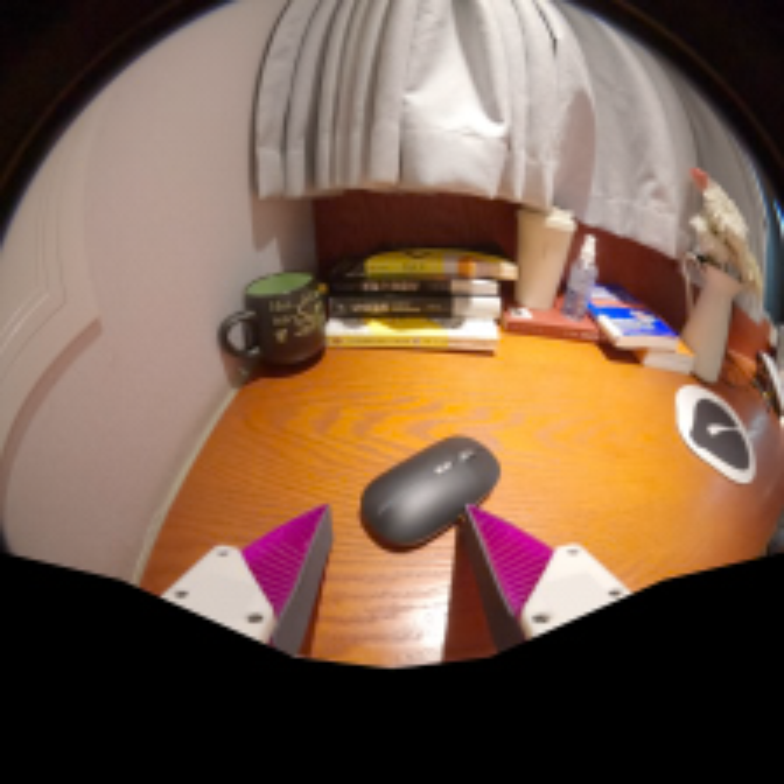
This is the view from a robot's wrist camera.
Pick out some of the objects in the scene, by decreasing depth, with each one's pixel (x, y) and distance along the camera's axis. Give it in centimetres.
- book: [526, 320], 39.6 cm
- book: [348, 278], 38.8 cm
- book: [404, 260], 38.3 cm
- book: [351, 306], 38.2 cm
- book: [617, 313], 38.0 cm
- book: [421, 334], 35.9 cm
- clear spray bottle: [582, 278], 35.4 cm
- white paper cup: [544, 239], 34.7 cm
- black mug: [285, 313], 28.8 cm
- black computer mouse: [425, 495], 18.7 cm
- white coaster: [222, 586], 7.2 cm
- white coaster: [572, 586], 7.0 cm

